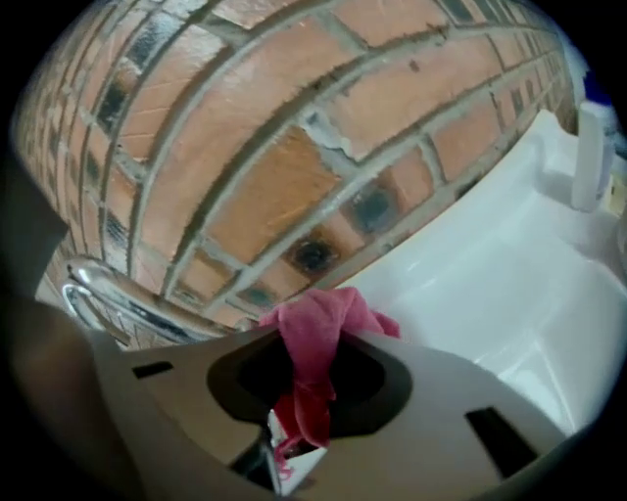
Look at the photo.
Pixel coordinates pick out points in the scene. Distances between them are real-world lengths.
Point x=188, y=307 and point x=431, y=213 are 31.5 cm apart.
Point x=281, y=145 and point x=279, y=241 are 7.1 cm apart.
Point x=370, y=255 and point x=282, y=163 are 11.0 cm apart.
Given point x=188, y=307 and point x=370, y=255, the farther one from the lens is point x=188, y=307.
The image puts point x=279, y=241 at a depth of 12.0 cm.
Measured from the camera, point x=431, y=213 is 11.6 cm away.
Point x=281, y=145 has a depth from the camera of 8.2 cm.
